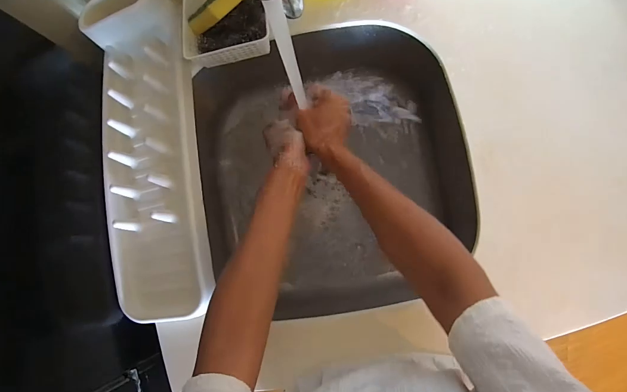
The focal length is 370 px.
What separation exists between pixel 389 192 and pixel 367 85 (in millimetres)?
164

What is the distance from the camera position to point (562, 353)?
107.0cm

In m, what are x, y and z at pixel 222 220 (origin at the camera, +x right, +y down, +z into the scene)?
(-0.156, 0.041, 0.619)

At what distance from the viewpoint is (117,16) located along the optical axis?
1.358 feet

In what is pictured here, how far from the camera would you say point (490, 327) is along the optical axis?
23.5 cm

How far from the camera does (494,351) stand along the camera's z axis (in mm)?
216

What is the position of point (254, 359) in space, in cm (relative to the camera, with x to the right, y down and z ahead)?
(-5.6, 15.2, 31.6)

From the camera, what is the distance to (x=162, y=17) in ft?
1.47

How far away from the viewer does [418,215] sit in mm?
342

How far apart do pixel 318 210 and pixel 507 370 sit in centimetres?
47.1

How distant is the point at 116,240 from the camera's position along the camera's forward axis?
44.6 cm

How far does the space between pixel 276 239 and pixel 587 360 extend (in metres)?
1.43

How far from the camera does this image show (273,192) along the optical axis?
417 mm

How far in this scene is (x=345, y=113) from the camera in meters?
0.48

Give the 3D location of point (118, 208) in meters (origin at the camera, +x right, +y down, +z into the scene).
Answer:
(-0.271, 0.011, 0.461)
